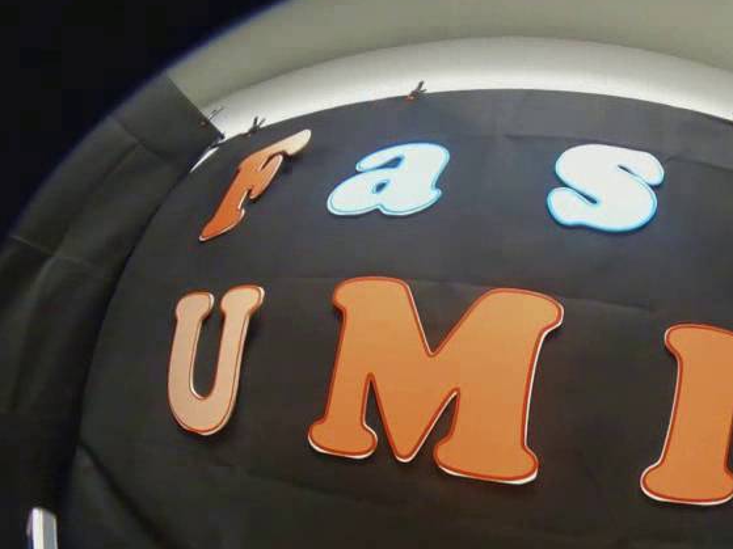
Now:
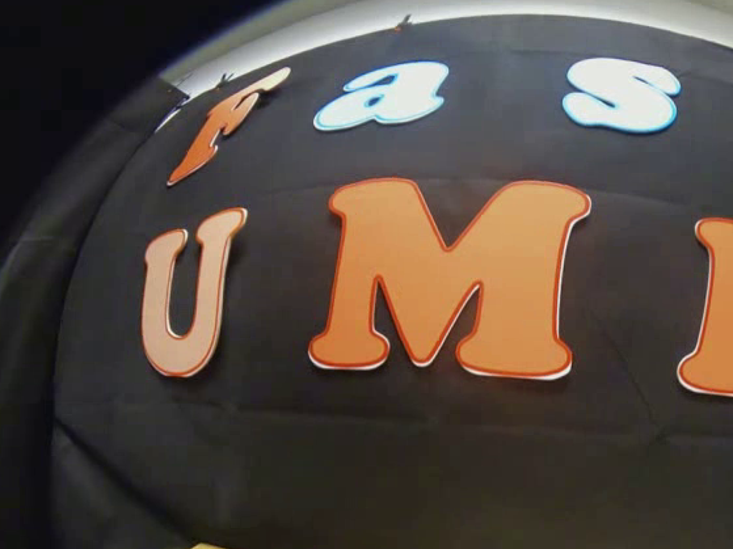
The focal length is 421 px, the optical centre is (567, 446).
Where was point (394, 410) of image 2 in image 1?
[379, 495]
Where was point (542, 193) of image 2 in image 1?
[518, 302]
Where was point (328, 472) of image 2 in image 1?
[318, 542]
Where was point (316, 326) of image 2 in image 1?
[316, 413]
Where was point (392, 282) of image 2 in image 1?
[382, 381]
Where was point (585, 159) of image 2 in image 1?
[564, 262]
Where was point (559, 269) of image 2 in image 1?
[529, 380]
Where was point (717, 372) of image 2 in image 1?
[681, 482]
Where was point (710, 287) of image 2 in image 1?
[677, 397]
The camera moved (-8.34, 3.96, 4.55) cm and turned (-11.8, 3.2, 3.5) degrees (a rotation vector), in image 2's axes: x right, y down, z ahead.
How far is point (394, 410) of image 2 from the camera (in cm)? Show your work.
In image 1: (379, 495)
Lens distortion: too large to triangulate
Depth by eye ≈ 53.9 cm
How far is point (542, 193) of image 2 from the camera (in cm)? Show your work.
In image 1: (518, 302)
Lens distortion: too large to triangulate
Depth by eye ≈ 47.8 cm
